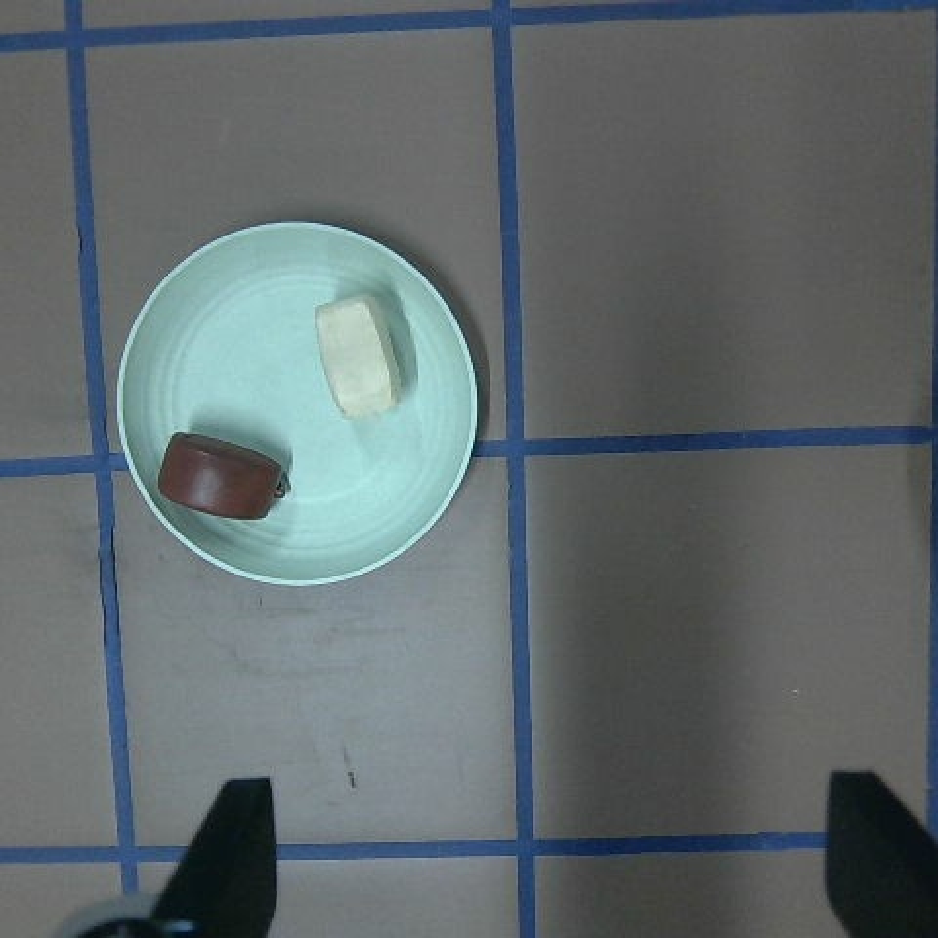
<question>From the camera's perspective, does the hand sit right or left of the pale green plate at pixel (245, 323)?</question>
<answer>right</answer>
<question>Looking at this image, is the dark reddish-brown bun at pixel (219, 475) placed to the right or the left of the pale cream bun at pixel (362, 356)?</question>
<answer>left</answer>
<question>Assuming the dark reddish-brown bun at pixel (219, 475) stays put, should the pale green plate at pixel (245, 323) be carried down or up in the picture to reach it?</question>
<answer>down</answer>
